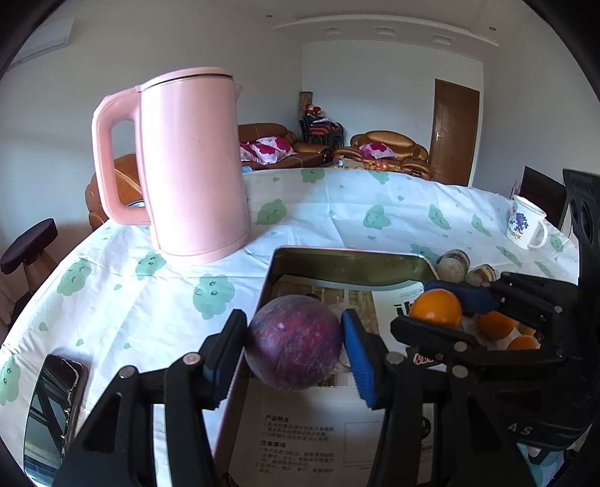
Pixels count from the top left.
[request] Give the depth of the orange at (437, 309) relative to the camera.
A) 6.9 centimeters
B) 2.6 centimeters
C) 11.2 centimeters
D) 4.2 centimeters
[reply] C
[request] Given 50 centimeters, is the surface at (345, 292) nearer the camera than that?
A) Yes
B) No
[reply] A
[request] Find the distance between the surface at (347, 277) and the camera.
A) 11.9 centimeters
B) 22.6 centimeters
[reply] B
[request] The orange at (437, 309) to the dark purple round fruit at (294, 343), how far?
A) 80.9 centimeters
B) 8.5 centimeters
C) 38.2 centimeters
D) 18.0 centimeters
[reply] B
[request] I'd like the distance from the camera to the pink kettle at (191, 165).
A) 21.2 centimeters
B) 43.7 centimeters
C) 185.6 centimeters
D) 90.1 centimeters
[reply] A
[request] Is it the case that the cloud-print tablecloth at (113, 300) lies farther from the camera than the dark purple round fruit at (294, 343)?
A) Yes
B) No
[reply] A
